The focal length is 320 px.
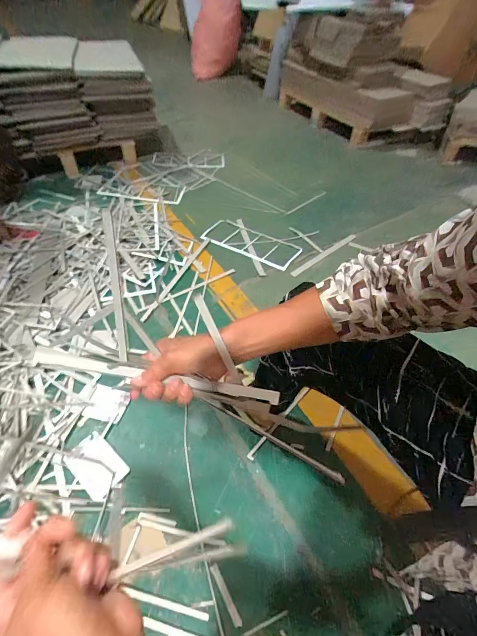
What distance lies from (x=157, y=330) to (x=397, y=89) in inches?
77.96

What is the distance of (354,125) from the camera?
6.703 feet

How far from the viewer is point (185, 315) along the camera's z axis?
3.477 ft

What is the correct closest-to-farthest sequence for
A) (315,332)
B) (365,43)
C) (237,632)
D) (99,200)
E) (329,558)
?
1. (315,332)
2. (237,632)
3. (329,558)
4. (99,200)
5. (365,43)

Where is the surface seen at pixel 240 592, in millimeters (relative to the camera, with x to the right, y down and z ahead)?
(4, 528, 617)

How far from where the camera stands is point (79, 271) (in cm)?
115.2

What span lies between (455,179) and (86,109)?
194.5 cm

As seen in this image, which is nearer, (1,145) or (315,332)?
(315,332)

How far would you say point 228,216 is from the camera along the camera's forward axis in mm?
1448

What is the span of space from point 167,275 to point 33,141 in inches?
38.48

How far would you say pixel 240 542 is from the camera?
0.671 m

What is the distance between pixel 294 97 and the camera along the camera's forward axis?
211.1 cm

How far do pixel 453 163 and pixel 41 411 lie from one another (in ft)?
7.427

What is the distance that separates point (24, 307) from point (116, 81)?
3.547 ft

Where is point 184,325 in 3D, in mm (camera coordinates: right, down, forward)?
(-176, 26, 1047)

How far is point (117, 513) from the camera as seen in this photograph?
68.5 centimetres

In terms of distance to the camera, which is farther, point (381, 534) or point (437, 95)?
point (437, 95)

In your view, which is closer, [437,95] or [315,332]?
[315,332]

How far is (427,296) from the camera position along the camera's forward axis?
0.320m

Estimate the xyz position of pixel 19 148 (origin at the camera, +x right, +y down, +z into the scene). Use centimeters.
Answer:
(-99.3, -76.9, 145.6)

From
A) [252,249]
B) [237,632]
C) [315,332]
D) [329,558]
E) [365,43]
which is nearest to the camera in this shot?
[315,332]

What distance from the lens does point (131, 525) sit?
2.209 feet

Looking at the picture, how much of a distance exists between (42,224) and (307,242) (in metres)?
1.120
